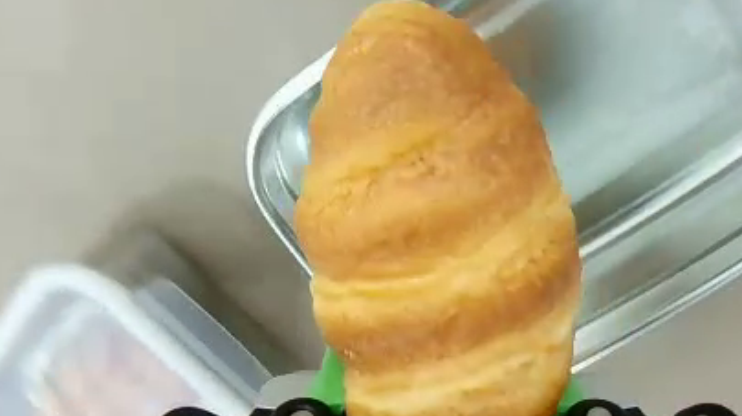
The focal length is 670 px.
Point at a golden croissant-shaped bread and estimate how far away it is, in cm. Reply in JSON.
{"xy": [433, 208], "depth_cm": 9.8}
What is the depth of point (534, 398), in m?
0.103
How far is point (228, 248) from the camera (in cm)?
27.2
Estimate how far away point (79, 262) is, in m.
0.284
